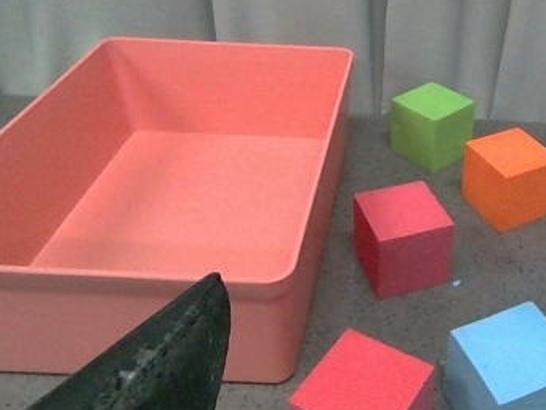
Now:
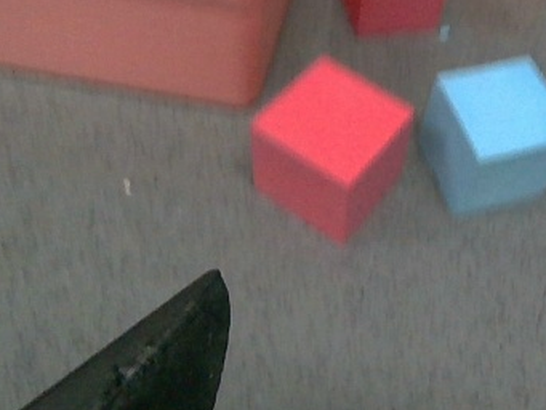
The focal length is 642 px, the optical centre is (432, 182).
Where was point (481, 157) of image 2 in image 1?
[501, 403]
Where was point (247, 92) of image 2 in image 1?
[285, 368]
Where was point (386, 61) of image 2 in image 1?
[407, 319]
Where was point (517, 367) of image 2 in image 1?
out of view
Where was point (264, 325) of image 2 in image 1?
out of view
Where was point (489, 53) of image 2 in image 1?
[499, 297]
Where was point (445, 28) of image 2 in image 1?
[457, 280]
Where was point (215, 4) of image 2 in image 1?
[253, 299]
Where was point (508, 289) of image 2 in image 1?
out of view
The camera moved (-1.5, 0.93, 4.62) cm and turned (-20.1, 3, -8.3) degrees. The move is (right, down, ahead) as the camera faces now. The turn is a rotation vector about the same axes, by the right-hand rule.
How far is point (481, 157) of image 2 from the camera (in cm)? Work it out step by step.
In image 1: (501, 403)
Lens distortion: small
With the camera's turn undone = (501, 403) rotated by (20.1, -3, 8.3) degrees = (449, 175)
Shift in x = 449 - 481 = -32 px
Pixels from centre = 449 - 432 = 17 px
Depth = (focal length × move right - pixels from centre × move ahead) / shift = (642 × (-1.5) - 17 × 4.62) / (-32) = (-963 - 78.54) / (-32) = -1041.54 / (-32) = 32.5 cm
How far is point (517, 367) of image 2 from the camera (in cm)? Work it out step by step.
In image 1: out of view, so can't triangulate
Estimated depth ≈ 32.2 cm
